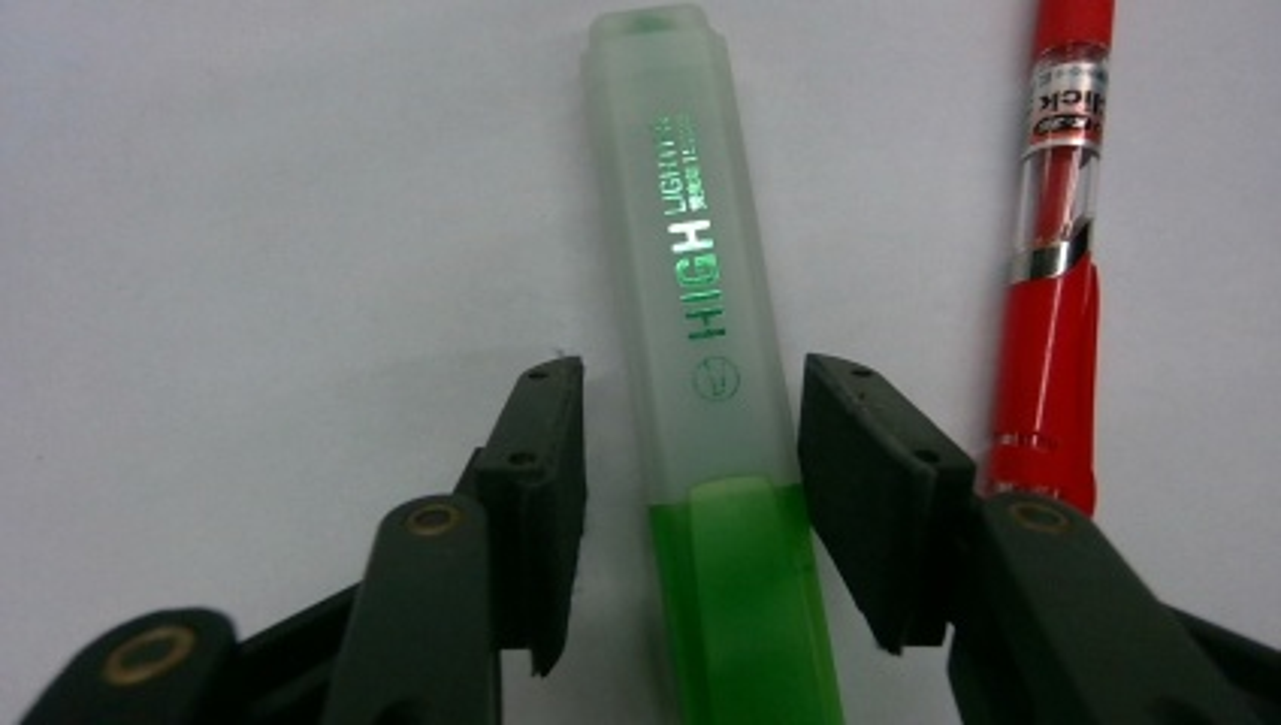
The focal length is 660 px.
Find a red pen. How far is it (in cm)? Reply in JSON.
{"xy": [1043, 415], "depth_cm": 10.4}
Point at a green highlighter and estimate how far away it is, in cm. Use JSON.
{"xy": [705, 370], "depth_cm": 10.2}
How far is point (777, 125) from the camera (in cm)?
12.0
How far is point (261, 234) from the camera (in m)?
0.116
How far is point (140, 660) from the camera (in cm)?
5.2
